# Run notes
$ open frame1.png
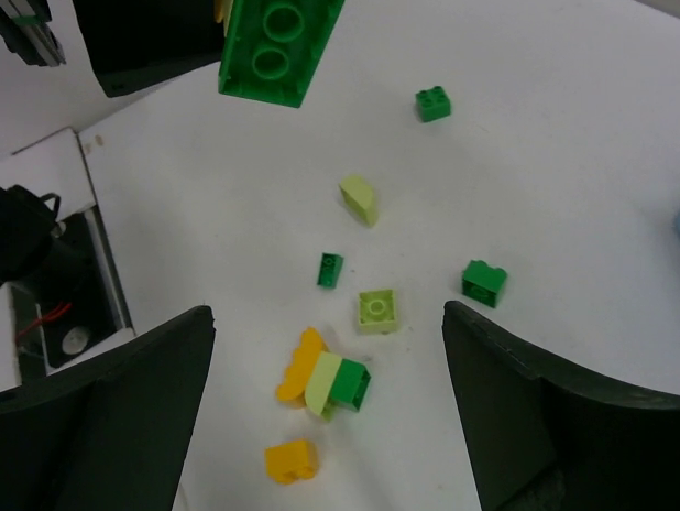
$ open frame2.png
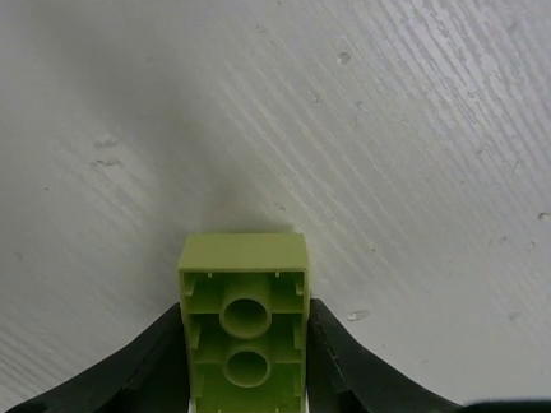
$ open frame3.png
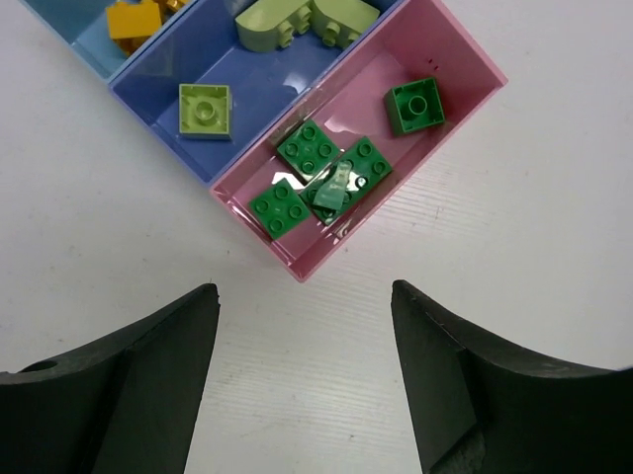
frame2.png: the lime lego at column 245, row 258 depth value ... 12.3 centimetres
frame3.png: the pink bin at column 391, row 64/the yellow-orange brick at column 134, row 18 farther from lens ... the pink bin
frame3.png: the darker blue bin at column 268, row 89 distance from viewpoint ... 27.8 centimetres
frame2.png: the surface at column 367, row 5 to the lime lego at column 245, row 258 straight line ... 6.6 centimetres
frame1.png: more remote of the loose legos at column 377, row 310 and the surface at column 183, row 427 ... the loose legos at column 377, row 310
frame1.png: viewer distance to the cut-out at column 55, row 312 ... 46.5 centimetres
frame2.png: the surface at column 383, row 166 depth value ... 13.5 centimetres
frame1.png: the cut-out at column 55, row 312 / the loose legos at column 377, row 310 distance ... 35.0 centimetres
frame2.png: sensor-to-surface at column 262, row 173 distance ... 13.4 centimetres
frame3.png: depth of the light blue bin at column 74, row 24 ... 25.2 centimetres
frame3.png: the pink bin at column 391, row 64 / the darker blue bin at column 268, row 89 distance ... 9.1 centimetres
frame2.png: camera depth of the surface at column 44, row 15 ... 11.8 centimetres
